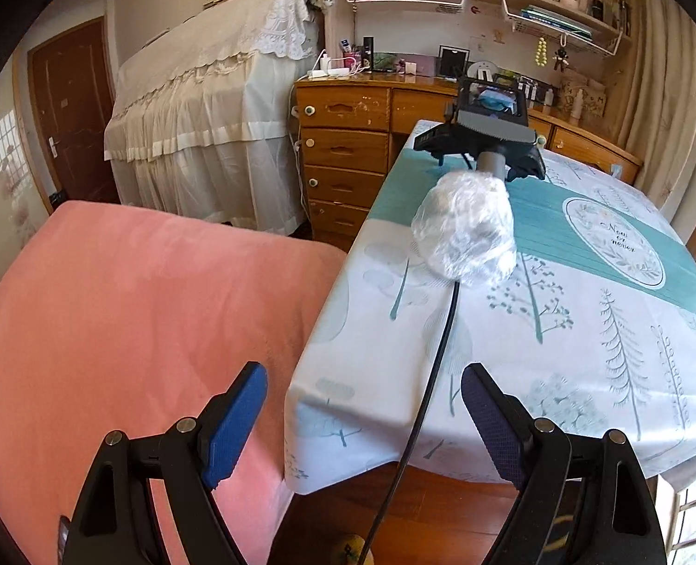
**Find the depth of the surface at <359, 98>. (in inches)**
The camera is 30.3 inches from the surface at <359, 98>.

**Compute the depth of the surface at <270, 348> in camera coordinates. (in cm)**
I'd say 33.1 centimeters.

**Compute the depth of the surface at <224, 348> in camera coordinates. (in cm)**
About 33.2 centimeters from the camera.

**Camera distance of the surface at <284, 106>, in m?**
I'd say 0.939 meters.

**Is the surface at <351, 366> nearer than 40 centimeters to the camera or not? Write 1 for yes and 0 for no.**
1

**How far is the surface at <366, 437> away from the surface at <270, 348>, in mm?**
About 183 millimeters.

